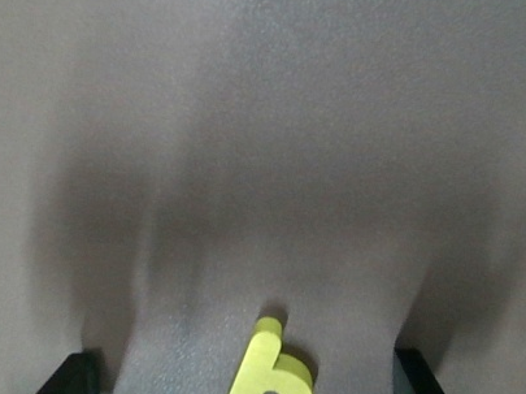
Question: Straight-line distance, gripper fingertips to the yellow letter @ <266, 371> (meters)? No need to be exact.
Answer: Roughly 0.03 metres.

